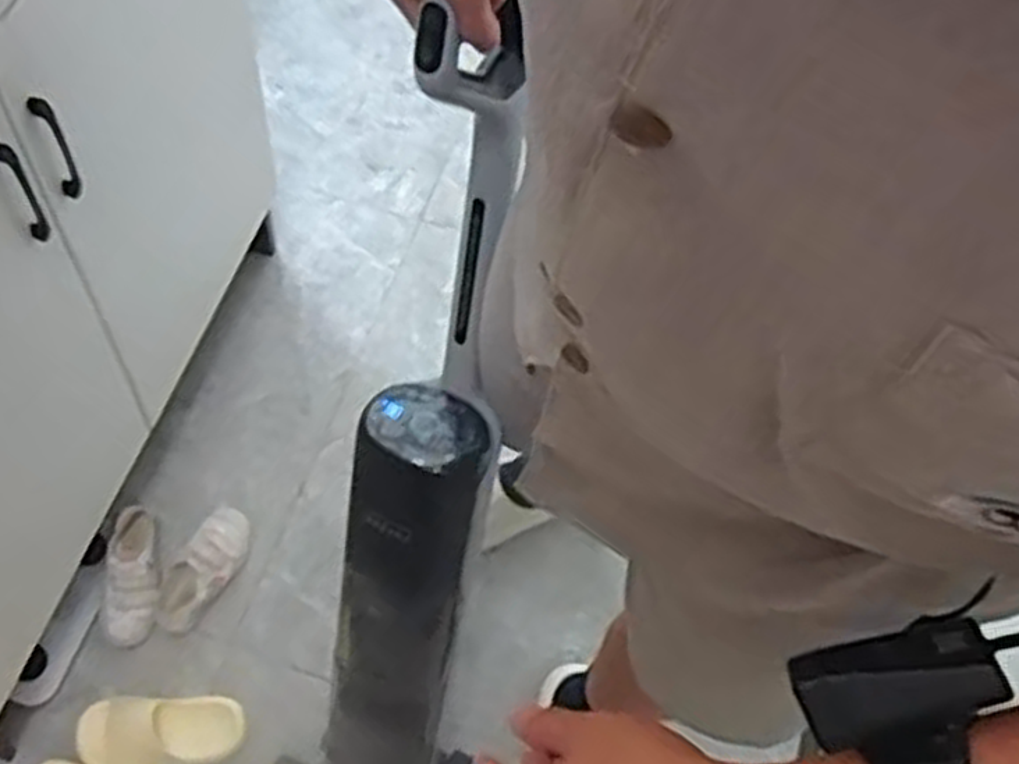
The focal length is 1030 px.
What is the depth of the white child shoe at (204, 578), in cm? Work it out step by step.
Edges: (245, 513), (158, 625)
Actual size across the view ≈ 19.7 cm
Apparent size = √((245 - 158)² + (625 - 513)²) = 142 px
Distance from the camera = focal length × actual size / apparent size = 1030 × 19.7 / 142 = 142.9 cm
